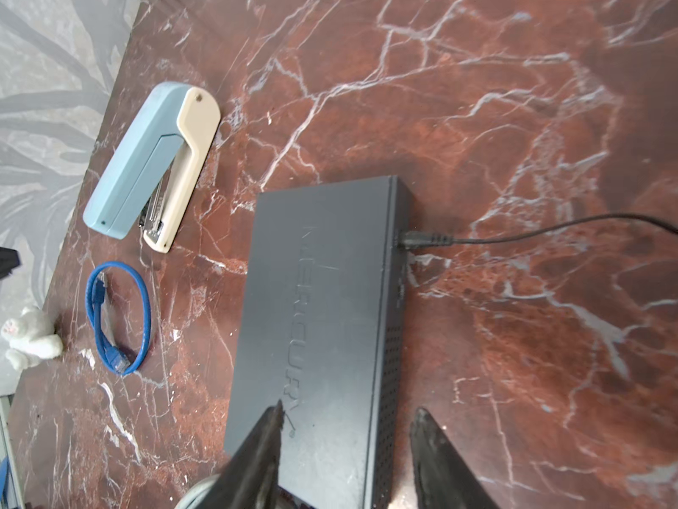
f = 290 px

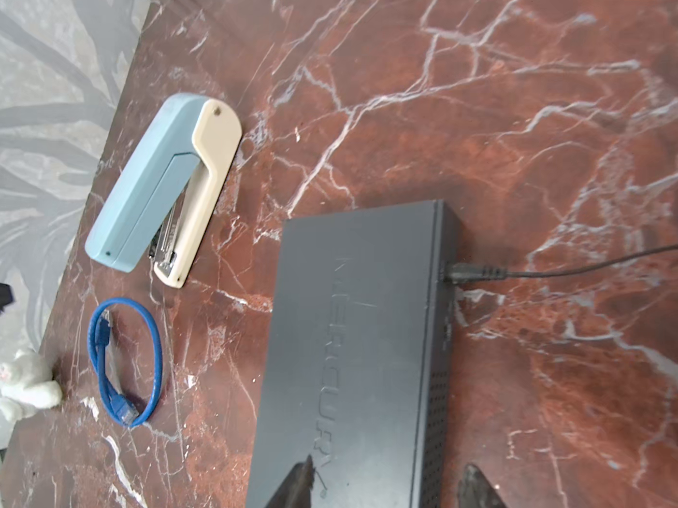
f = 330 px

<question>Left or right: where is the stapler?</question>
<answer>left</answer>
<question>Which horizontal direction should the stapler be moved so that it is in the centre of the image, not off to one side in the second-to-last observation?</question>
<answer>right</answer>
